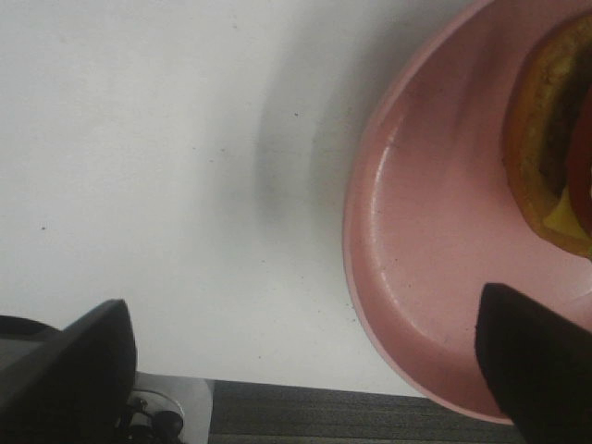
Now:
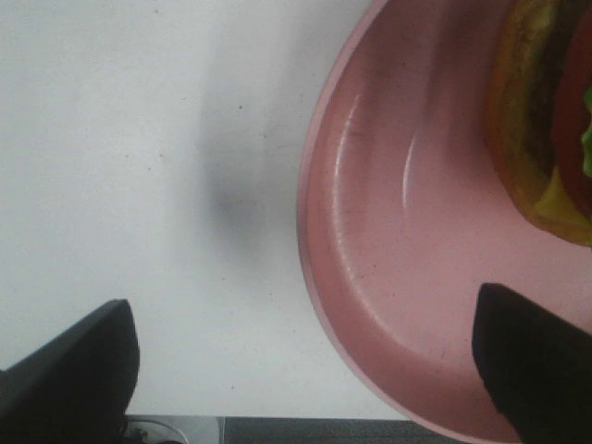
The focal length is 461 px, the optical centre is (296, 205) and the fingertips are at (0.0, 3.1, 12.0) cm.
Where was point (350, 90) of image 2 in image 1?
[396, 110]
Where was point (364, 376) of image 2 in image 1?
[385, 352]
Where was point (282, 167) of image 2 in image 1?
[325, 169]
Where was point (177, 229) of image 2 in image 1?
[227, 215]
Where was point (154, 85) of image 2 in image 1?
[225, 89]
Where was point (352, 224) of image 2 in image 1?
[384, 222]
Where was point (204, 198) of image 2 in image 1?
[255, 190]
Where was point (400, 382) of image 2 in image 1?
[412, 360]
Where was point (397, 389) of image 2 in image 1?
[409, 366]
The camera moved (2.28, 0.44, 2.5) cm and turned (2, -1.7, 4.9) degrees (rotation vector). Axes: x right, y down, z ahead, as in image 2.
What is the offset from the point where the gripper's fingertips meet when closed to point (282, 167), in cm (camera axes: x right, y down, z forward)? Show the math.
Match in image 1: (325, 169)
Lens distortion: small
Corrected for the turn = (325, 169) rotated by (-2, 1.7, -4.9) degrees = (336, 182)
Shift in x = 336 - 282 = 54 px
Pixels from centre = 336 - 296 = 40 px
Depth = (focal length * move right - pixels from centre * move ahead) / shift = (461 * 2.28 - 40 * 2.5) / 54 = (1051.08 - 100) / 54 = 951.08 / 54 = 17.6 cm
Right of the camera = (x - centre x) * depth / focal length = (282 - 296) * 17.6 / 461 = -0.5 cm
Down from the camera = (y - centre y) * depth / focal length = (167 - 205) * 17.6 / 461 = -1.5 cm
From the fingertips = (right, down, depth) - fingertips = (-0.5, -1.5, 17.6) - (0.0, 3.1, 12.0) = (-0.5, -4.6, 5.6) cm
Between the fingers? no
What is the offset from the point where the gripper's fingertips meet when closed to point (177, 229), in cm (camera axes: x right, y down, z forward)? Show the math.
Match in image 1: (227, 215)
Lens distortion: small
Corrected for the turn = (227, 215) rotated by (-2, 1.7, -4.9) degrees = (243, 236)
Shift in x = 243 - 177 = 66 px
Pixels from centre = 243 - 296 = -53 px
Depth = (focal length * move right - pixels from centre * move ahead) / shift = (461 * 2.28 - (-53) * 2.5) / 66 = (1051.08 - (-132.5)) / 66 = 1183.58 / 66 = 17.9 cm
Right of the camera = (x - centre x) * depth / focal length = (177 - 296) * 17.9 / 461 = -4.6 cm
Down from the camera = (y - centre y) * depth / focal length = (229 - 205) * 17.9 / 461 = 0.9 cm
From the fingertips = (right, down, depth) - fingertips = (-4.6, 0.9, 17.9) - (0.0, 3.1, 12.0) = (-4.6, -2.2, 5.9) cm
Between the fingers? no
